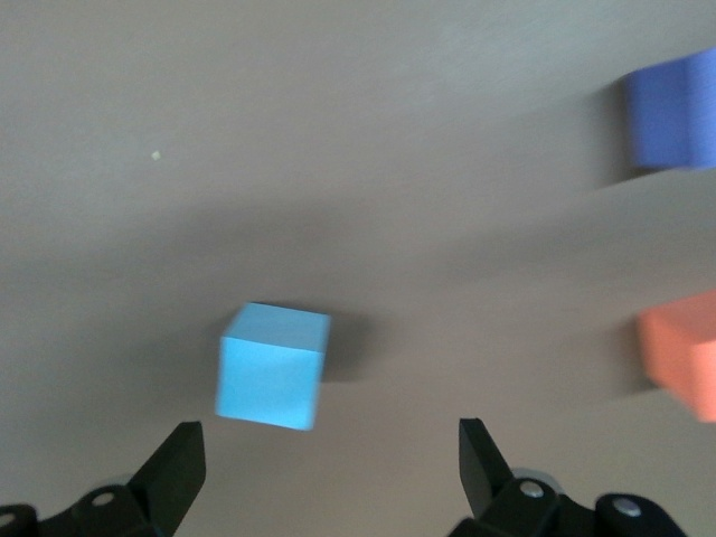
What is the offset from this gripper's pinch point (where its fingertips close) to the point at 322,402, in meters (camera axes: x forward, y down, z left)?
(0.181, 0.045, 0.020)

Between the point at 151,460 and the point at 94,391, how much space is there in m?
0.273

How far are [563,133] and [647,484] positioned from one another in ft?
0.992

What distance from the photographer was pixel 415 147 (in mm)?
288

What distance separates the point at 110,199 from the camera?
301mm

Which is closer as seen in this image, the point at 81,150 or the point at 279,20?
the point at 279,20

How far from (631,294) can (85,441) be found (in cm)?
44.7

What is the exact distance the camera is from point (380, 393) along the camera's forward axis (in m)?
0.342

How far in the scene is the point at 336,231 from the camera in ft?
1.001

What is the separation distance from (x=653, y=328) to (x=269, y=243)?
0.934 ft

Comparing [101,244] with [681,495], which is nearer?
[101,244]

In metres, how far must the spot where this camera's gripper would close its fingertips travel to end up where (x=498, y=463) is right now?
0.067

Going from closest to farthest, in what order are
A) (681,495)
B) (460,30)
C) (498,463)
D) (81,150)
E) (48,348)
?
(498,463)
(460,30)
(81,150)
(48,348)
(681,495)

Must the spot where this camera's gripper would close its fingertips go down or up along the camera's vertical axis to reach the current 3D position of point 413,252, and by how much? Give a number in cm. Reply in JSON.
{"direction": "up", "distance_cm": 7.3}

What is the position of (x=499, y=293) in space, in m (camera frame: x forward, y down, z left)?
(0.316, 0.017, -0.101)

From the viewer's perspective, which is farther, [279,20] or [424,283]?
[424,283]

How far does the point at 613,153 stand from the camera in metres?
0.284

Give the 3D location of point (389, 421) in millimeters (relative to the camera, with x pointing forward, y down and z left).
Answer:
(349, 122, -23)

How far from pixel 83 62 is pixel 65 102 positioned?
0.029 m

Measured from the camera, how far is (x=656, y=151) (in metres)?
0.263

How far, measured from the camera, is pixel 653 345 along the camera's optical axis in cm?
31.4

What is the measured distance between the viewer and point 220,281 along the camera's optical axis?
31.7cm

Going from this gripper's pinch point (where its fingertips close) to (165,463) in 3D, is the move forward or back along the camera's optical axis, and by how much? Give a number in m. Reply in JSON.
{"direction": "back", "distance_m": 0.044}

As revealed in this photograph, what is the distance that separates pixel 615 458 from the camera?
13.97 inches

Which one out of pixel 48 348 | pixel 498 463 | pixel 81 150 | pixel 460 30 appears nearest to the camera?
pixel 498 463

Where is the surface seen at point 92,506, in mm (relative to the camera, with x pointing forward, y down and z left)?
(100, 55, 63)

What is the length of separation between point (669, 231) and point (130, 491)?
1.130ft
